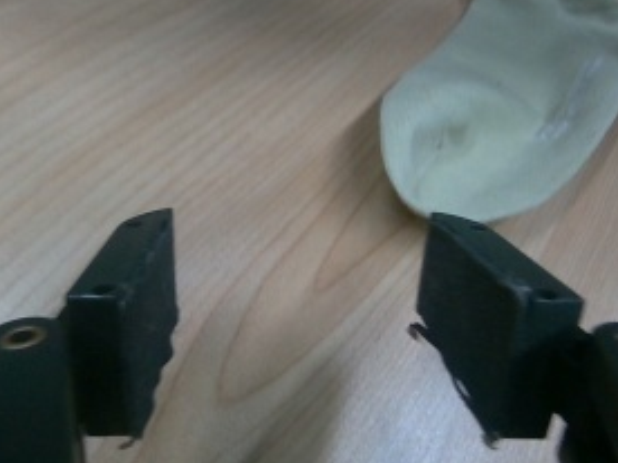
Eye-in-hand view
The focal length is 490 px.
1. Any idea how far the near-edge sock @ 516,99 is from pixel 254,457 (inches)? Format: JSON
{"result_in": 6.5}
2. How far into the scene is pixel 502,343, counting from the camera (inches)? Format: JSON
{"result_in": 3.0}
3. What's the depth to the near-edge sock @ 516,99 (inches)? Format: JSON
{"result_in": 7.9}
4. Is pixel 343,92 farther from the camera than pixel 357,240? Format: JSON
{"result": true}
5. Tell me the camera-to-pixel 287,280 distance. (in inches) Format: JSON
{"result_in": 5.2}
